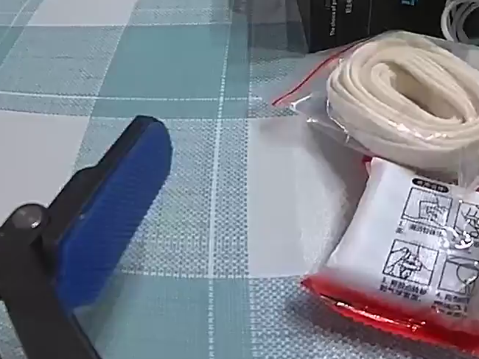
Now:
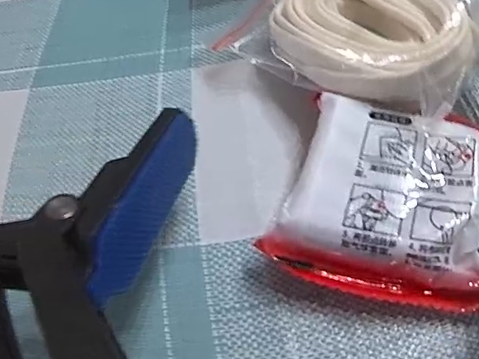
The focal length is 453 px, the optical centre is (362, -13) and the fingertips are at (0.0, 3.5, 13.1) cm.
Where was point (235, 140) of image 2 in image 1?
[285, 189]
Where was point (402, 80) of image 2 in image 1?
[445, 154]
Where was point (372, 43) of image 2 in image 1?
[420, 117]
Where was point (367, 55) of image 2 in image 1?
[416, 129]
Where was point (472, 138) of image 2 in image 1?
out of view
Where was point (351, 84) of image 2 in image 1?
[400, 152]
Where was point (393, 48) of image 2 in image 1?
[439, 125]
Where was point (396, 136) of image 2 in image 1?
[434, 202]
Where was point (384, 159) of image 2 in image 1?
[422, 220]
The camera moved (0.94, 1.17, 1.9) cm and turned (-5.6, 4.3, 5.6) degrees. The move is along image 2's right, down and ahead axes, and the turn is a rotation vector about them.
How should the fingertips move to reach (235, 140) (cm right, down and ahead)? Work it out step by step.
In image 1: (285, 189)
Lens distortion: too large to triangulate
Depth ≈ 14.4 cm
Right of the camera ≈ -4.3 cm
Down from the camera ≈ 5.2 cm
Offset = (right, down, depth) − fingertips = (-4.3, 5.2, 14.4) − (0.0, 3.5, 13.1) = (-4.3, 1.7, 1.3) cm
Between the fingers? no
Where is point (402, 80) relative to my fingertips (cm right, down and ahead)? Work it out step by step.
In image 1: (445, 154)
Lens distortion: too large to triangulate
Depth ≈ 12.4 cm
Right of the camera = (x − centre x) × depth / focal length = (402 − 362) × 12.4 / 453 = 1.1 cm
Down from the camera = (y − centre y) × depth / focal length = (80 − (-13)) × 12.4 / 453 = 2.5 cm
Offset = (right, down, depth) − fingertips = (1.1, 2.5, 12.4) − (0.0, 3.5, 13.1) = (1.1, -1.0, -0.7) cm
Between the fingers? maybe
